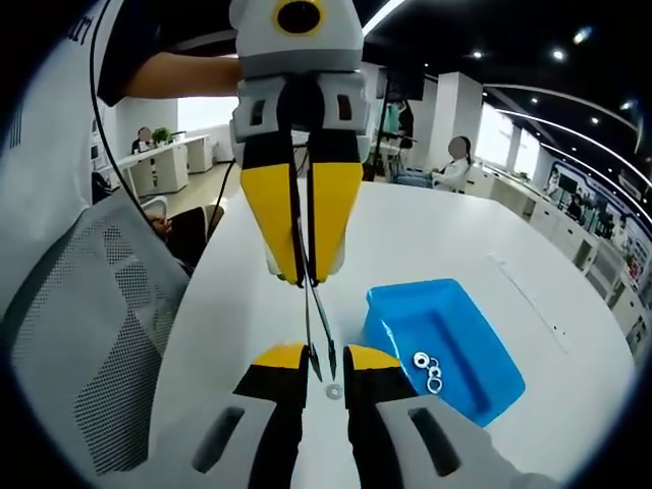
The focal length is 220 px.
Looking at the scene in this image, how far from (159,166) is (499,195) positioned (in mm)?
4940

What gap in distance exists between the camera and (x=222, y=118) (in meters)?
3.33

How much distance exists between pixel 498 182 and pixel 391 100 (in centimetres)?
193.3

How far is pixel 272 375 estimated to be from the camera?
7.4 centimetres

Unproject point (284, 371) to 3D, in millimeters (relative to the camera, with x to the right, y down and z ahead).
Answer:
(-18, 51, 77)

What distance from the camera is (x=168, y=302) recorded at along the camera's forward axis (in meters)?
0.22

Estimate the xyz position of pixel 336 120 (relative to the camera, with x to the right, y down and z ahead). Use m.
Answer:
(0.004, -0.063, 0.093)

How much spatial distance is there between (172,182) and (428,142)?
475.5 centimetres

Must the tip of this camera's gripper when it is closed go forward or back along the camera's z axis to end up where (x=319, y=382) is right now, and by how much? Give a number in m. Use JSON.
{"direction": "forward", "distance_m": 0.045}

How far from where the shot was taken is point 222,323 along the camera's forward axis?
21.1 cm

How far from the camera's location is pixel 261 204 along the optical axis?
8.1 cm

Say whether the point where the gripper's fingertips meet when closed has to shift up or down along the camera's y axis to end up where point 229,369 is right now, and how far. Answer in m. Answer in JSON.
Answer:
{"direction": "down", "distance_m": 0.054}

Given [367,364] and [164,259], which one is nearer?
[367,364]

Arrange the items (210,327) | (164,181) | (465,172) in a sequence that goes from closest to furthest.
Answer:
(210,327), (465,172), (164,181)

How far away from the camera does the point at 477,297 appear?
0.901 ft

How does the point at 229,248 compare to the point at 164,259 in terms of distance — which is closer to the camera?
the point at 164,259

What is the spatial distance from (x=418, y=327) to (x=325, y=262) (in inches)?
7.97

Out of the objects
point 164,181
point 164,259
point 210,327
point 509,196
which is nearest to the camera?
point 210,327

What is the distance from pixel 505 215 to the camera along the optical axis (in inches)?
26.50

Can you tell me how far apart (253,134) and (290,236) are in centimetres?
5.6

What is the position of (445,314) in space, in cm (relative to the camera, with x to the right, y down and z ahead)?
(14.7, 8.2, 23.2)

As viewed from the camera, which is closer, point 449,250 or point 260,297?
point 260,297

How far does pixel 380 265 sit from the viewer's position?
1.081 feet

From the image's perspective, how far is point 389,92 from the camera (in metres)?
1.45

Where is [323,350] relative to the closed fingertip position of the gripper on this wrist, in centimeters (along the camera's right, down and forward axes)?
(-0.9, 4.2, 7.4)

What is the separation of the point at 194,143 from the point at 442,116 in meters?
4.63

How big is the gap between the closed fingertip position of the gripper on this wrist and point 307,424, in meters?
0.09
